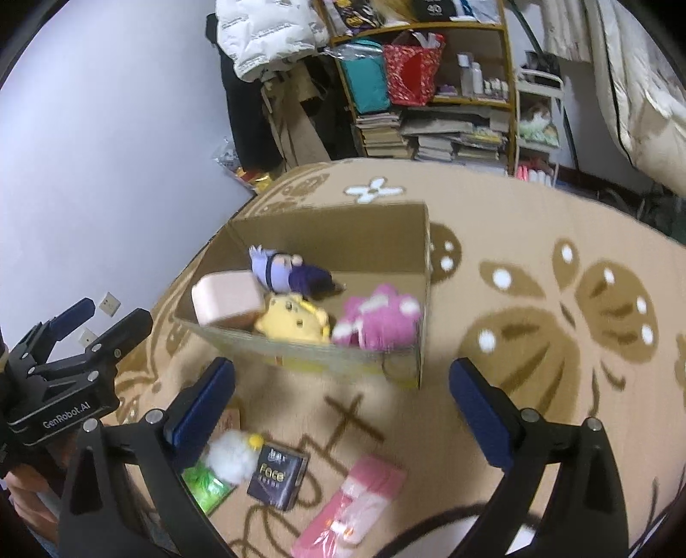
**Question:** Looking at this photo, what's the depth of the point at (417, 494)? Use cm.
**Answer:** 17.5 centimeters

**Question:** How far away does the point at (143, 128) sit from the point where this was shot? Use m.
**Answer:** 0.733 meters

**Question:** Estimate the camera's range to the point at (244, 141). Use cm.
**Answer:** 96.8 centimeters

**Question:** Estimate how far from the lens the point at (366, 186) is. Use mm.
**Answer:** 469 millimeters

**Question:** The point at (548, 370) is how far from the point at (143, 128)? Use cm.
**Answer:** 139.8 centimeters

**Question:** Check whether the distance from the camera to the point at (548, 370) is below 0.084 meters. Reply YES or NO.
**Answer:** NO

